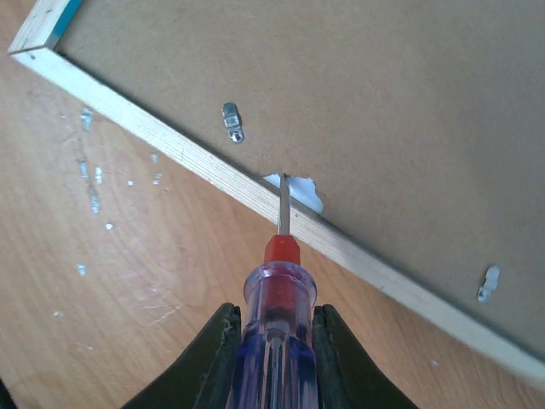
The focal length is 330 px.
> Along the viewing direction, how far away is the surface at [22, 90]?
19.2 cm
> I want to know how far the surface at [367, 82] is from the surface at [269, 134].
6.6 cm
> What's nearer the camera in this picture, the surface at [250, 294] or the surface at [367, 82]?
the surface at [250, 294]
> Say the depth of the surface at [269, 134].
19.9 cm
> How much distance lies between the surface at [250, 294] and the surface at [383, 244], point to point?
12.8 cm
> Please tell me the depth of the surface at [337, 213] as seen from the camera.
20.4 cm
